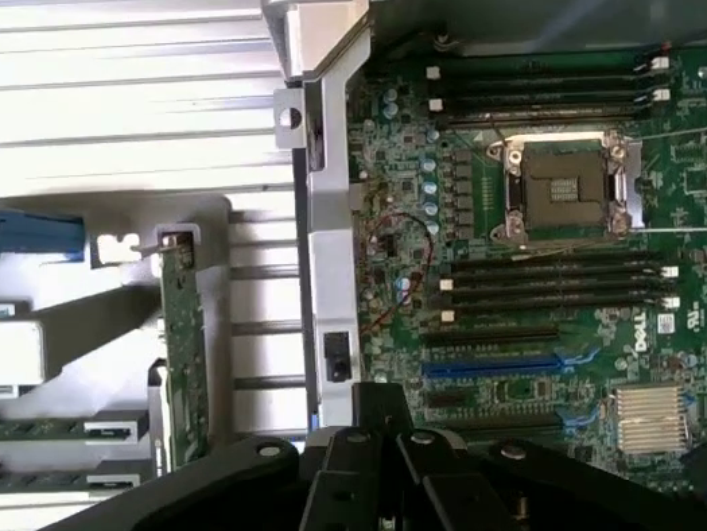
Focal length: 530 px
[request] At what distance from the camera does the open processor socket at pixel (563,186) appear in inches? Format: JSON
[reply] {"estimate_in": 14.1}
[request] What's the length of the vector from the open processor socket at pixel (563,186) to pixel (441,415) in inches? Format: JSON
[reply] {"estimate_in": 6.9}
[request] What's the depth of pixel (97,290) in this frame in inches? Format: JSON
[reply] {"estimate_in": 14.3}
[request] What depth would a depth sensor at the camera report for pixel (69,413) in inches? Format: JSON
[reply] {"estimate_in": 14.5}
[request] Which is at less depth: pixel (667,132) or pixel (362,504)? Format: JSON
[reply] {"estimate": "pixel (362,504)"}
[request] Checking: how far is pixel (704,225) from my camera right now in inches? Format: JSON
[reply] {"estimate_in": 14.3}
